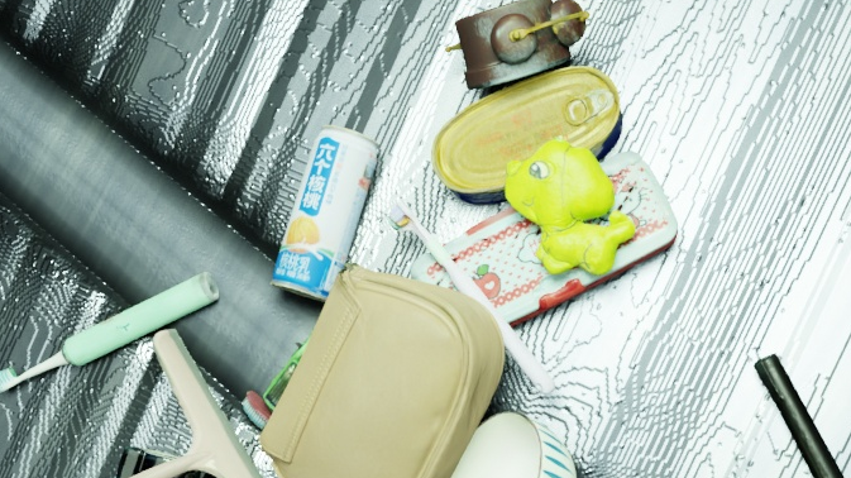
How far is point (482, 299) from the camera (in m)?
0.863
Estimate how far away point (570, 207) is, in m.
0.833
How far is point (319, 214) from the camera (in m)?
0.908
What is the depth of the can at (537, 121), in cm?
89.4
